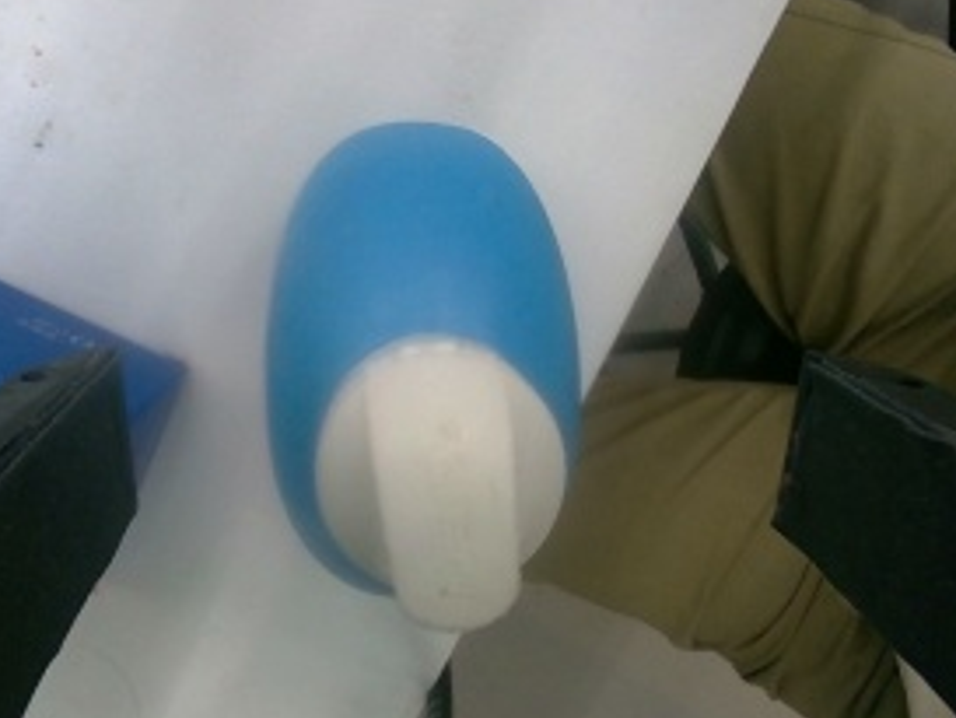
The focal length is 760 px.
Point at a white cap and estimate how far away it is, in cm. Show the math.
Pixel: (442, 464)
Edge pixels: (327, 422), (547, 531)
Apparent size = √((547 − 327)² + (531 − 422)²) = 246 px
Physical size ≈ 3.2 cm
Depth = focal length × physical size / apparent size = 760 × 3.2 / 246 = 9.9 cm
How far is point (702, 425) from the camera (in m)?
0.46
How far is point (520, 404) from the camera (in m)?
0.10
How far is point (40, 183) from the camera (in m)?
0.27
